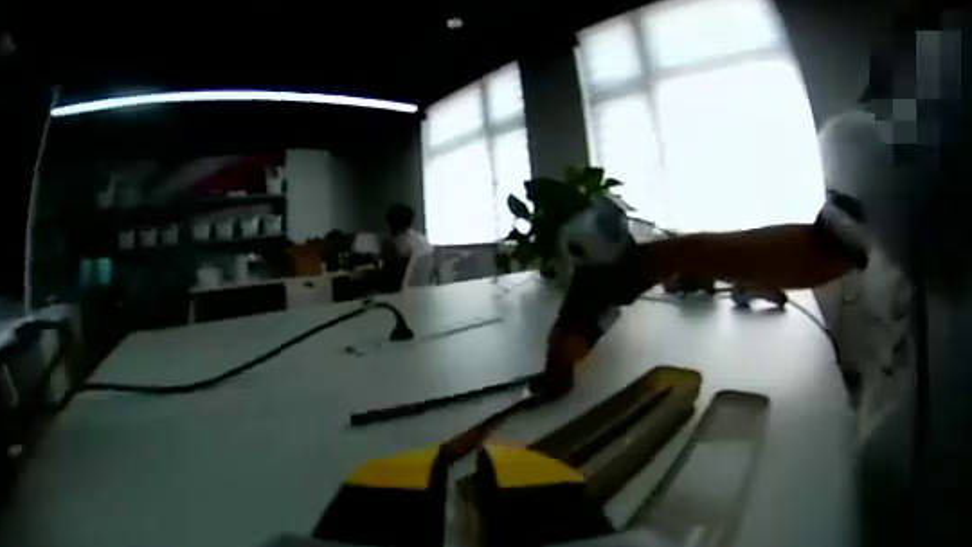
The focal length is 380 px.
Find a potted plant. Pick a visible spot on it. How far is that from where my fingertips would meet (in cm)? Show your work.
Where the fingertips would meet: at (457, 428), depth: about 12.4 cm
Potted plant: at (555, 200), depth: about 105.8 cm
Ahead = object depth - fingertip depth = 105.8 - 12.4 = 93.4 cm
Right of the fingertips: about 26.6 cm
Down from the fingertips: about -28.9 cm
Distance = sqrt(ahead^2 + right^2 + down^2) = sqrt(93.4^2 + 26.6^2 + (-28.9)^2) = 101.3 cm
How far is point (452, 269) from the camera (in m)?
3.346
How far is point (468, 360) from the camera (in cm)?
46.5
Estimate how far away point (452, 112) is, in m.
3.920
